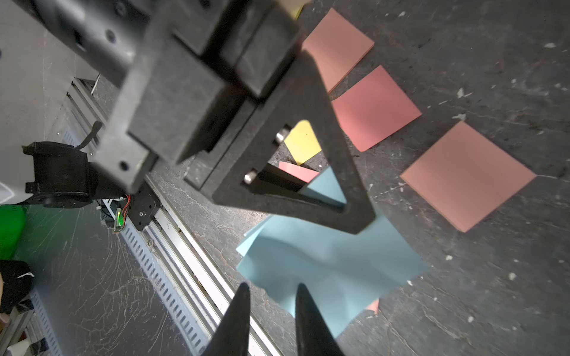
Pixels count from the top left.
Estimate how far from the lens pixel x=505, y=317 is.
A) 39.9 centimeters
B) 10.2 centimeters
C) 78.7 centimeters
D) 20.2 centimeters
D
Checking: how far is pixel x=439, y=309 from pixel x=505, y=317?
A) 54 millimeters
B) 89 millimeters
A
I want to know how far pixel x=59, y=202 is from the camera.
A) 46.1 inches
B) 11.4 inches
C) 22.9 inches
B
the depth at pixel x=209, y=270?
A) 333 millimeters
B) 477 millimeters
A
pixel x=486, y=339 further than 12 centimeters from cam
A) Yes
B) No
A
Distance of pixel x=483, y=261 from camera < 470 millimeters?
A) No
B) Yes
B
